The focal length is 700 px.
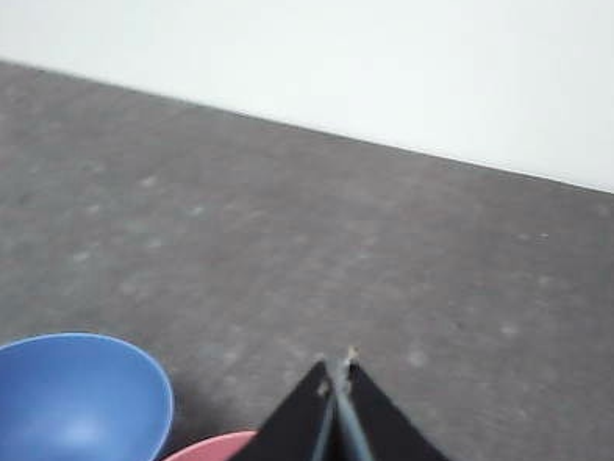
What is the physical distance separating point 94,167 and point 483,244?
0.425m

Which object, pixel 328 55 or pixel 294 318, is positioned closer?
pixel 294 318

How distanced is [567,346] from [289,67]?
472 mm

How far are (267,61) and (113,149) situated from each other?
0.695 feet

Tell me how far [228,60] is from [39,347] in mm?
516

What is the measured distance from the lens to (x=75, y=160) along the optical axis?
2.611 feet

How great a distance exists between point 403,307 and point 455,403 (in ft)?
0.369

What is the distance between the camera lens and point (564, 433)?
0.491m

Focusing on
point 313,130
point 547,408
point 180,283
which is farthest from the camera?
point 313,130

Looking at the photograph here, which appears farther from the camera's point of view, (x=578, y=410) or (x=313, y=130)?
(x=313, y=130)

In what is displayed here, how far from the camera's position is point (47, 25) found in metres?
0.959

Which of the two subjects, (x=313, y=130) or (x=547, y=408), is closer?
(x=547, y=408)

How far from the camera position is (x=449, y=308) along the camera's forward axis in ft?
1.981

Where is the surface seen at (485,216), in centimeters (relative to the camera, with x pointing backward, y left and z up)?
(-72.8, -18.6, 1.5)

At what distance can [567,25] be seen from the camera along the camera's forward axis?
2.320 feet

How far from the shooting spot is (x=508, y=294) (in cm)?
62.0

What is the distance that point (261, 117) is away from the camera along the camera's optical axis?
0.903 meters

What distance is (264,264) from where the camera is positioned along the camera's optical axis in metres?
0.648

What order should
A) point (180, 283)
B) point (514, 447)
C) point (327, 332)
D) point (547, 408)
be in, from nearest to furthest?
point (514, 447) < point (547, 408) < point (327, 332) < point (180, 283)

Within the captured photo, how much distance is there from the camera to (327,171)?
0.796 metres

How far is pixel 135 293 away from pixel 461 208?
1.138 feet

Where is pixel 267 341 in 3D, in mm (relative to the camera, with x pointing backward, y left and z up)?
(-562, 31, -89)

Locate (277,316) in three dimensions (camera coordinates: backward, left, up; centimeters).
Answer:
(-58.8, 2.5, -7.2)
